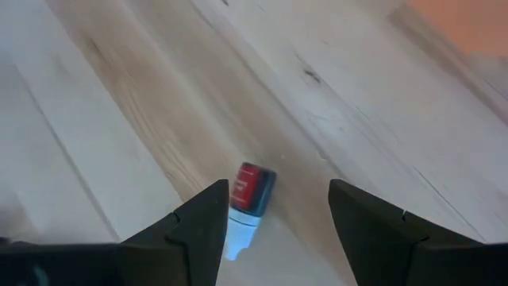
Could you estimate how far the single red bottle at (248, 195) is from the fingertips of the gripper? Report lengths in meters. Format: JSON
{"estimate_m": 0.022}
